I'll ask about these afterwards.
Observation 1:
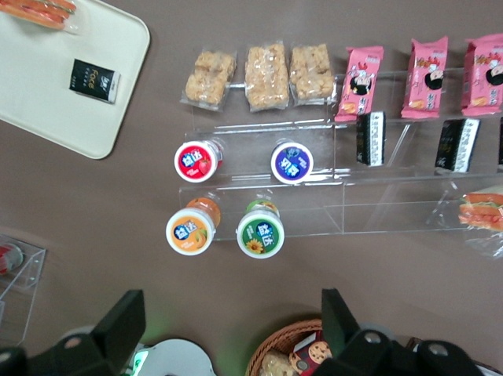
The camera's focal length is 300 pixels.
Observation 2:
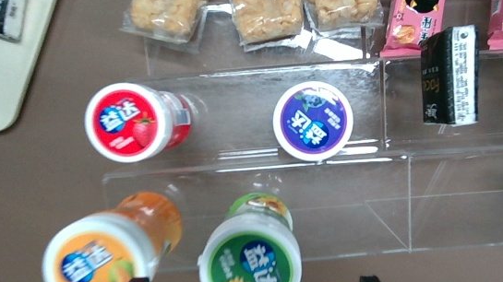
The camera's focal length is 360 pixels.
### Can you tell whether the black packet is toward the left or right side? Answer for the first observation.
right

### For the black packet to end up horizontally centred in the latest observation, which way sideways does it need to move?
left

